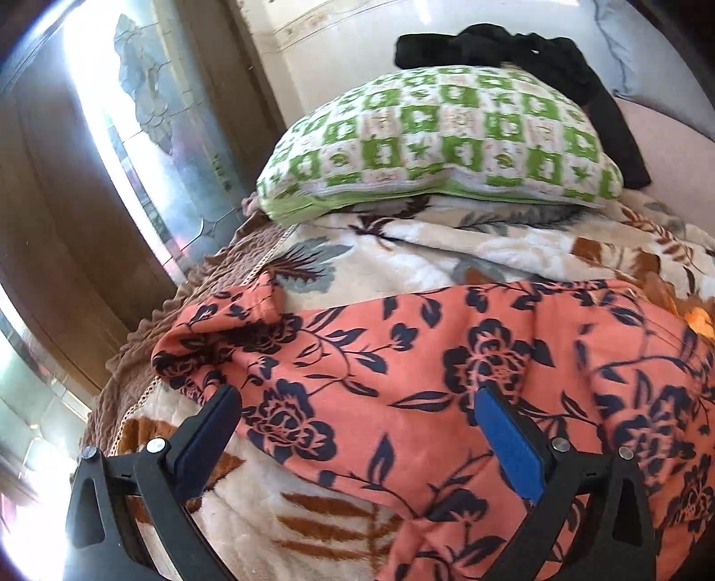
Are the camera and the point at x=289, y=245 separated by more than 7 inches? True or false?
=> True
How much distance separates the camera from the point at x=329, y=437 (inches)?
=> 6.2
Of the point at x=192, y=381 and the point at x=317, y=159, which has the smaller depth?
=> point at x=192, y=381
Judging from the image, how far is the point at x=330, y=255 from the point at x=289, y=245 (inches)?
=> 3.3
